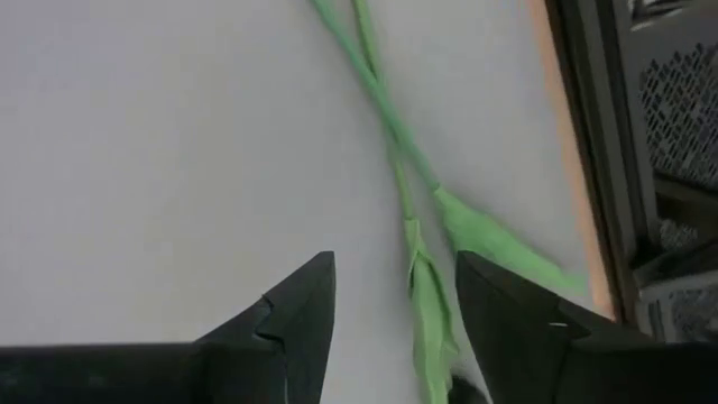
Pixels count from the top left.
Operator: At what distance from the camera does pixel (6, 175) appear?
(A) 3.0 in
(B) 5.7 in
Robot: B
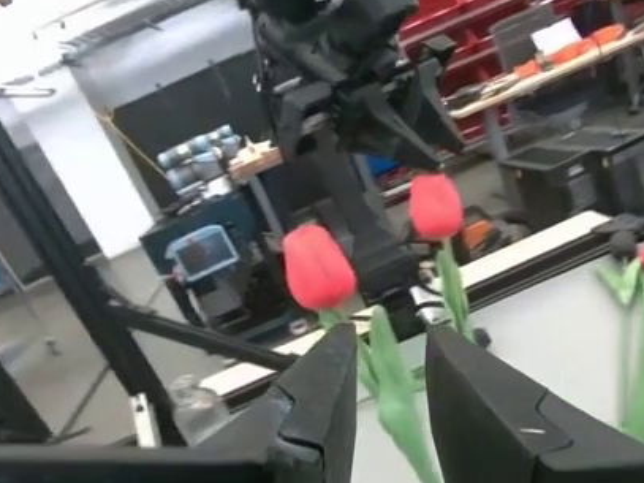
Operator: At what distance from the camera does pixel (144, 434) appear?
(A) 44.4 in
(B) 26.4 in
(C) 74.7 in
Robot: B
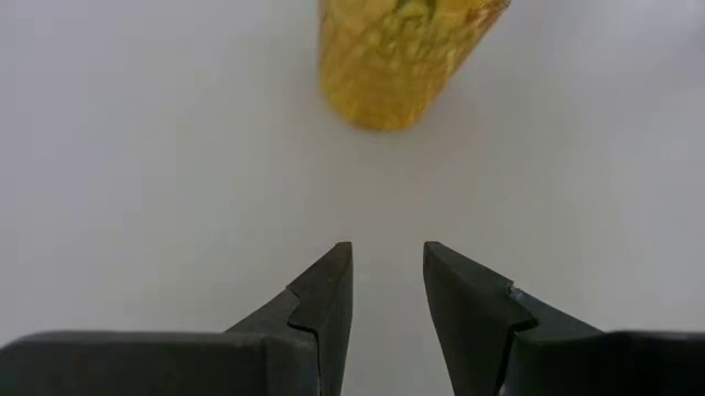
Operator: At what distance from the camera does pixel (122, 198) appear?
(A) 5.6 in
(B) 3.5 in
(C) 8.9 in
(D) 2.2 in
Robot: A
